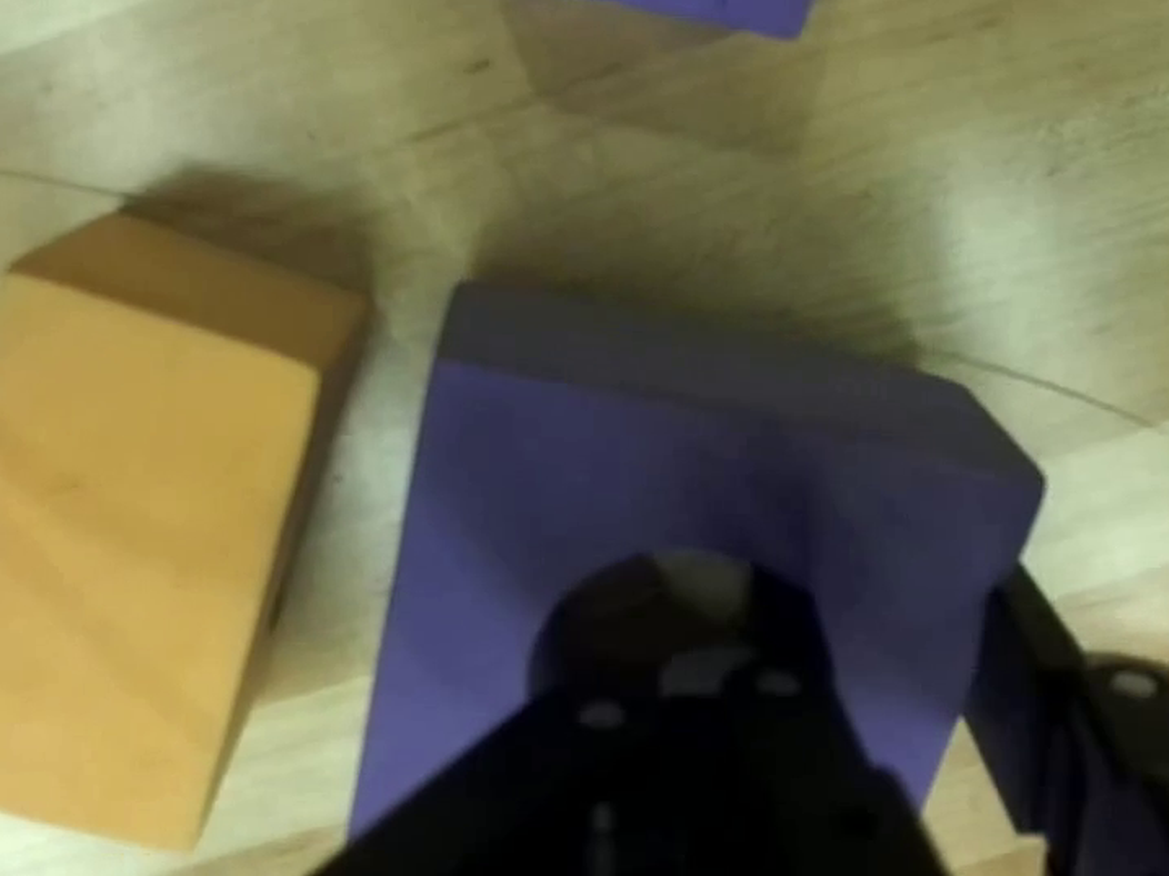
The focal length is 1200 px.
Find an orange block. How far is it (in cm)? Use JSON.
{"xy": [168, 364], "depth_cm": 14.2}
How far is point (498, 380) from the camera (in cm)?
13.7
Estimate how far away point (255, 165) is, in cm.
16.7
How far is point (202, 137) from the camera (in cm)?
16.5
